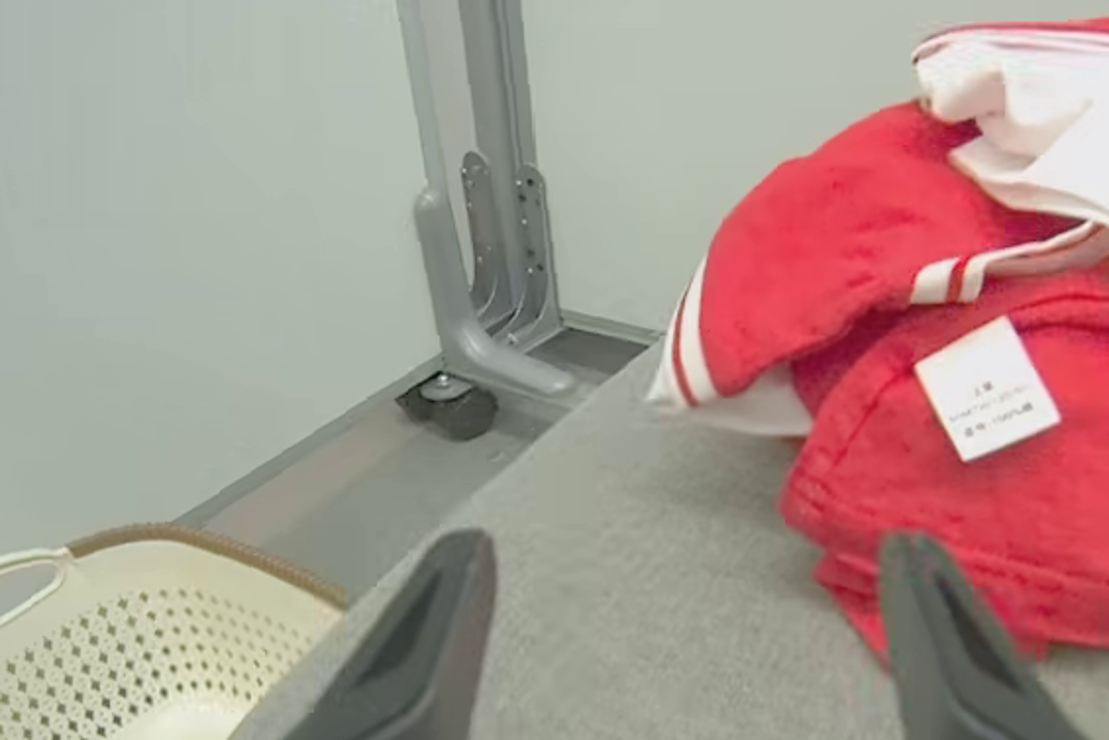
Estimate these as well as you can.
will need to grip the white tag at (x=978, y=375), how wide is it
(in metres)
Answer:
Approximately 0.026 m
